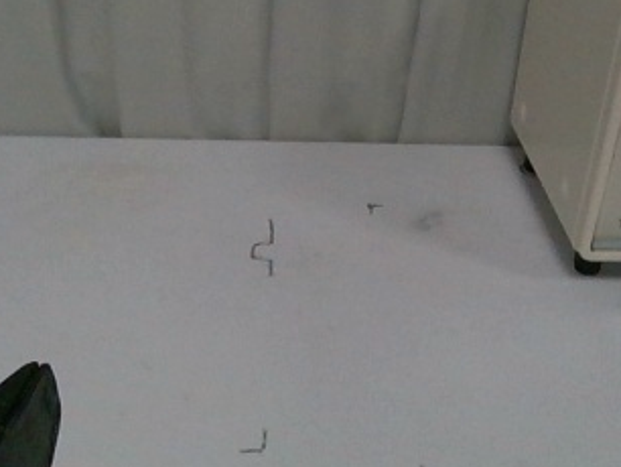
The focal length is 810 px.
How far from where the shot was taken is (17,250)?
57.6 centimetres

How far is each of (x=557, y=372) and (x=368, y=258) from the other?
6.09 inches

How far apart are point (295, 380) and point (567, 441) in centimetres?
15.5

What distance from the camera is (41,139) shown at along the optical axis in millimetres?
718

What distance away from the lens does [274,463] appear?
430 mm

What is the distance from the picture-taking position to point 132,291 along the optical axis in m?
0.54

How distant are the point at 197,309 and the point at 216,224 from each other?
102 mm

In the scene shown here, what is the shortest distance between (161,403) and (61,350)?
79 millimetres

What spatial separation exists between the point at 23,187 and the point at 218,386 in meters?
0.28

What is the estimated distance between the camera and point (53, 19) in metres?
0.64

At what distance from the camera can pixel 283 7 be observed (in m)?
0.63

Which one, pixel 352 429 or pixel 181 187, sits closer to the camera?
pixel 352 429

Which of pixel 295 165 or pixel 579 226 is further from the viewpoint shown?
pixel 295 165

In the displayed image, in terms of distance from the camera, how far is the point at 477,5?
2.067 ft

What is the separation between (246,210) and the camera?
2.076 feet

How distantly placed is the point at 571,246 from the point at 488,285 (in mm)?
87

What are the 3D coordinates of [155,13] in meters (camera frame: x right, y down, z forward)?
(-0.123, -0.175, 0.634)

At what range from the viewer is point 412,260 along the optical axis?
0.58 meters

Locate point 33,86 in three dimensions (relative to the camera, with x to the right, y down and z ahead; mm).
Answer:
(-232, -123, 670)

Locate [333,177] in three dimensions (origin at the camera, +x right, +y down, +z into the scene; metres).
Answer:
(0.019, -0.047, 0.677)
